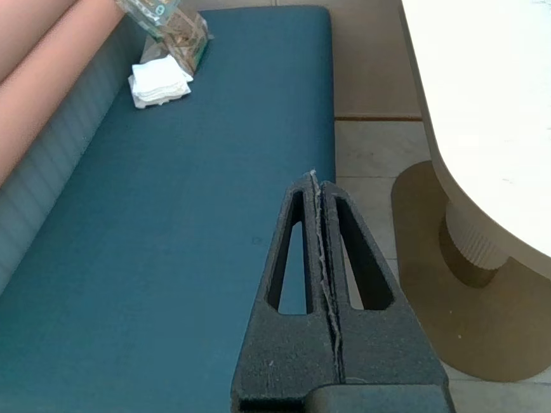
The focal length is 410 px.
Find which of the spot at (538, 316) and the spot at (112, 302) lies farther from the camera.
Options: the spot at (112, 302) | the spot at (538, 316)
the spot at (538, 316)
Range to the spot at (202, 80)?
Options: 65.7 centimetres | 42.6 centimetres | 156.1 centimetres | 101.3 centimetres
101.3 centimetres
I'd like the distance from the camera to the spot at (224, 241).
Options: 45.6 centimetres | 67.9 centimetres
67.9 centimetres
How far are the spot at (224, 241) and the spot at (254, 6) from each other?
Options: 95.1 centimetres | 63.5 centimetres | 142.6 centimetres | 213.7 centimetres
95.1 centimetres
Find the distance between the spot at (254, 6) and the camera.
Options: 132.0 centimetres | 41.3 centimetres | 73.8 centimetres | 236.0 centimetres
132.0 centimetres
